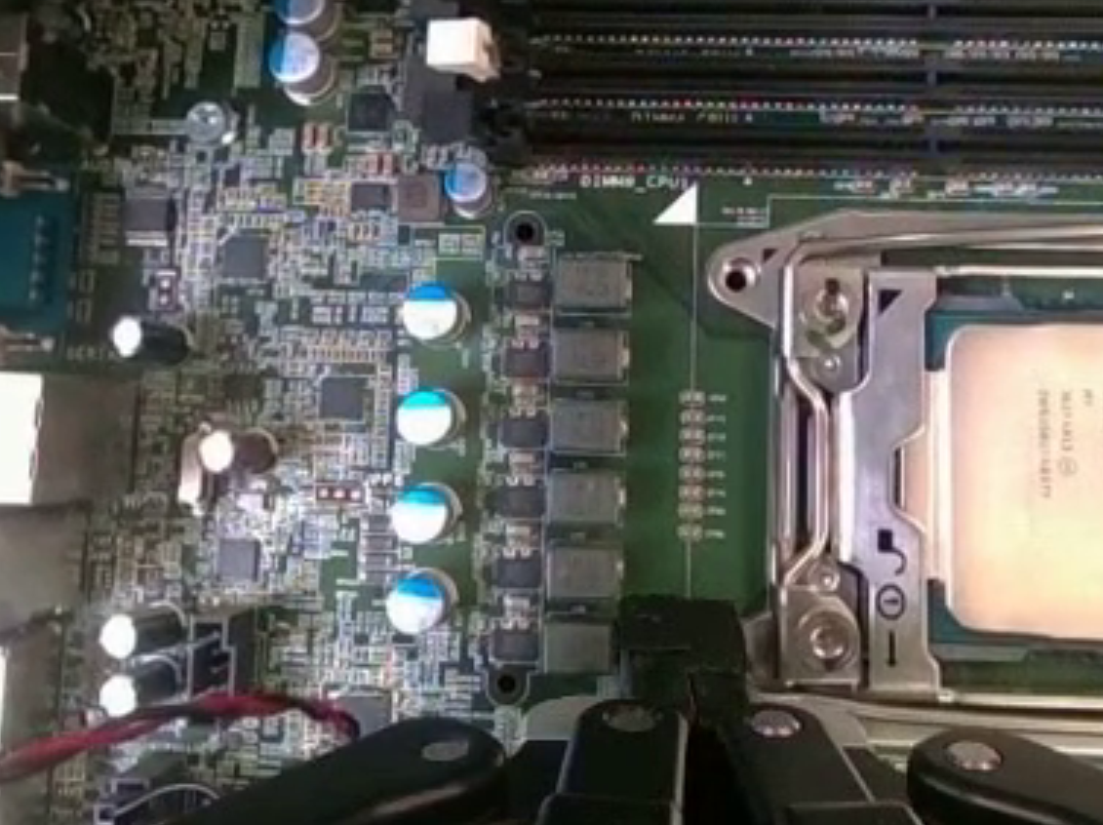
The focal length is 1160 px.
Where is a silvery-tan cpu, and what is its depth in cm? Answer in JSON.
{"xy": [1089, 472], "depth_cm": 15.7}
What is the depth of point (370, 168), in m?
0.176
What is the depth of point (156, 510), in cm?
17.1
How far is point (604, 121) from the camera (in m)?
0.174
